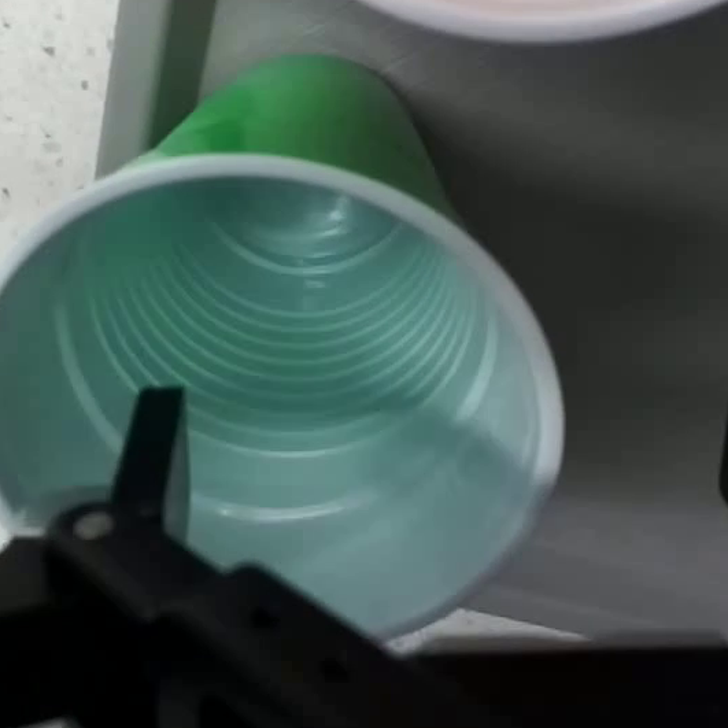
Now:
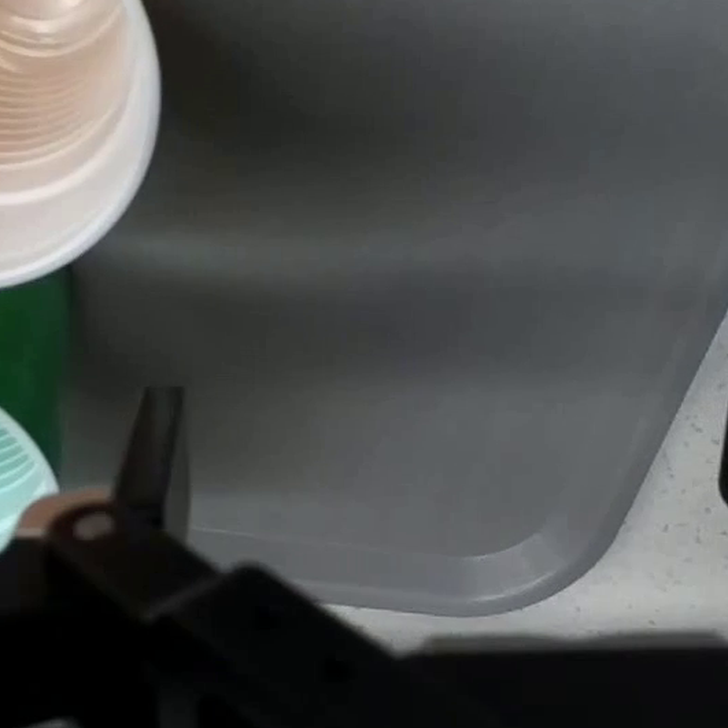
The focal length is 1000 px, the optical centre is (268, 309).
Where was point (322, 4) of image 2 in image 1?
out of view
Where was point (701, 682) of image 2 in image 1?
on the gripper
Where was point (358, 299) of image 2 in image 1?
out of view
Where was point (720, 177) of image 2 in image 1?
out of view
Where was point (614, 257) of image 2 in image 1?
out of view
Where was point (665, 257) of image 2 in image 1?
out of view
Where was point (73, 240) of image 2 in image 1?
out of view
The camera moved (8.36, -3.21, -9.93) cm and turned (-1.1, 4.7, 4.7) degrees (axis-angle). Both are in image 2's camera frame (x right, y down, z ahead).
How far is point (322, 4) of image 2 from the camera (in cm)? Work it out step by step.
Same point in image 1: out of view, so can't triangulate
Depth ~ 30.6 cm
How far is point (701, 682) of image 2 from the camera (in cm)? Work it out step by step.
Same point in image 1: it moves with the camera, so can't triangulate
Depth ~ 8.9 cm
